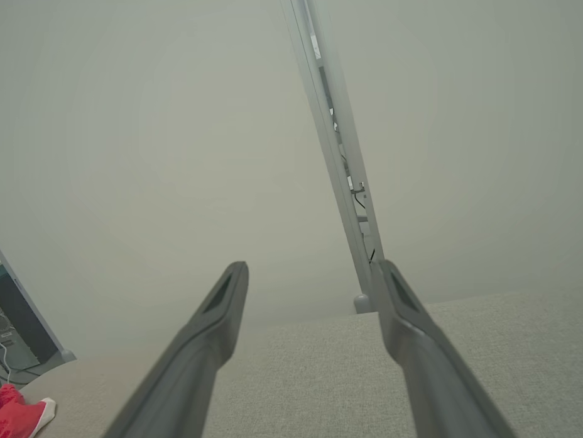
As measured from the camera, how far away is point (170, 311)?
0.841 m

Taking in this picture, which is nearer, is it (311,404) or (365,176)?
(311,404)

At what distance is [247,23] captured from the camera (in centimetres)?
60.3

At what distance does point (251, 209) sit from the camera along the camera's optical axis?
71.1 centimetres

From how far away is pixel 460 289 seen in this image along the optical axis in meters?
0.668

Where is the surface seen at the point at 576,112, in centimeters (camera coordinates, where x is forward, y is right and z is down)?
(52.0, 50.1, -18.9)

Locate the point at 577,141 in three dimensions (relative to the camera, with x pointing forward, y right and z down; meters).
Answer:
(0.532, 0.516, -0.141)

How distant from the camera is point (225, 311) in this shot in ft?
0.267

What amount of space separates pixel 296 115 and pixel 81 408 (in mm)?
594

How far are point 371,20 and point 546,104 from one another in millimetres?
343

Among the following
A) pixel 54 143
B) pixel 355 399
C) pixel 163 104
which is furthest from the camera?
pixel 54 143

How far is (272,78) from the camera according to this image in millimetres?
622

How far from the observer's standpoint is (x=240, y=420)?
30.0cm

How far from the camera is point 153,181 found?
0.738 metres

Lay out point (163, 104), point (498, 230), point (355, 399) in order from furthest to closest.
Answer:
point (163, 104), point (498, 230), point (355, 399)

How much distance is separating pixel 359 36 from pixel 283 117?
19.8 cm

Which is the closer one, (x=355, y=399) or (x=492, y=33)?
(x=355, y=399)

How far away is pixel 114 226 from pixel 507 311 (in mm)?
834

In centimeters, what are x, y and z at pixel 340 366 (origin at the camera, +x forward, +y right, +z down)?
(33.5, 5.4, 16.6)

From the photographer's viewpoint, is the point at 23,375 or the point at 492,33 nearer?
the point at 492,33

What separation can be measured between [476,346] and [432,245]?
37.7 centimetres

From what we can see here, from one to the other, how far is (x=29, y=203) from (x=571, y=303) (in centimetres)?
111.7

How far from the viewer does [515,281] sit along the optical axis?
0.634m
